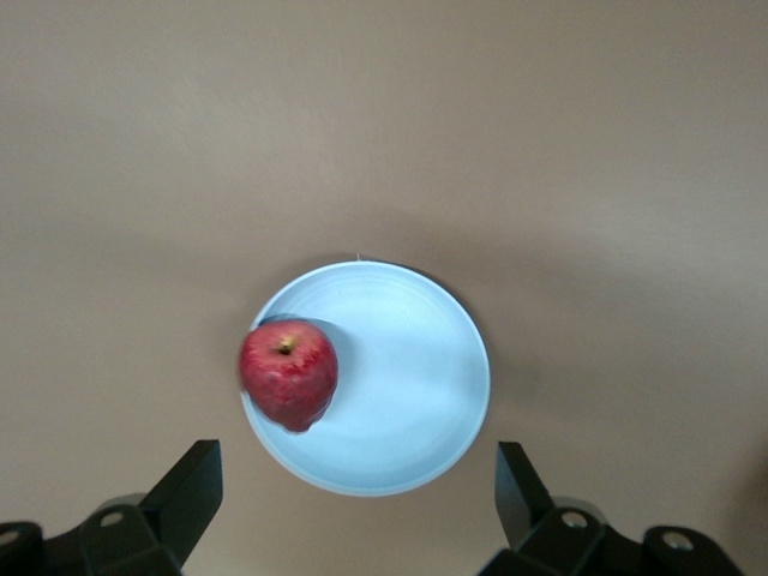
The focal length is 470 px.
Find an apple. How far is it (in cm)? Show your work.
Position in the image: (289, 376)
Edge pixels: (252, 332), (326, 406)
Size in pixels = √((326 − 252)² + (406 − 332)²) = 105 px
Real size ≈ 7.7 cm
Distance = focal length × real size ÷ size in pixels = 470 × 7.7 ÷ 105 = 34.5 cm
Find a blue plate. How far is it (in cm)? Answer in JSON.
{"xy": [414, 396], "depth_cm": 39.3}
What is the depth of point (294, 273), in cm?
38.2
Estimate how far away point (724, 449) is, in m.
0.401
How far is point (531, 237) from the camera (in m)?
0.370
